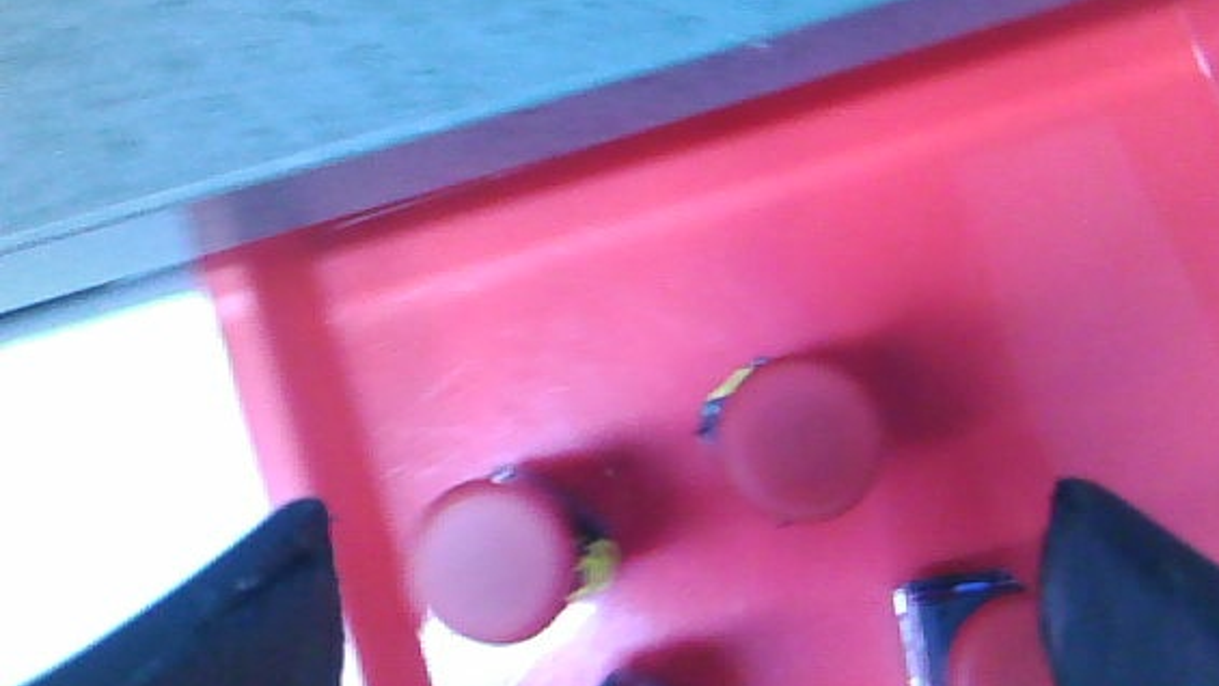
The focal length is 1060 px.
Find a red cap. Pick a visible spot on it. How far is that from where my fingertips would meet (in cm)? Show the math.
Where the fingertips would meet: pixel (710, 573), depth ≈ 11.7 cm
Red cap: pixel (497, 553), depth ≈ 23.7 cm
Ahead = object depth - fingertip depth = 23.7 - 11.7 = 12.0 cm
Right of the fingertips ≈ -4.4 cm
Down from the fingertips ≈ 2.9 cm
Total distance = √(ahead² + right² + down²) = √(12.0² + (-4.4)² + 2.9²) = 13.1 cm
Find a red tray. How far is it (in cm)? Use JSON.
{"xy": [1081, 231], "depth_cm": 32.6}
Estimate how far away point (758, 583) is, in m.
0.310
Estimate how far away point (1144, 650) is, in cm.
9.3
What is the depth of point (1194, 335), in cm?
32.1
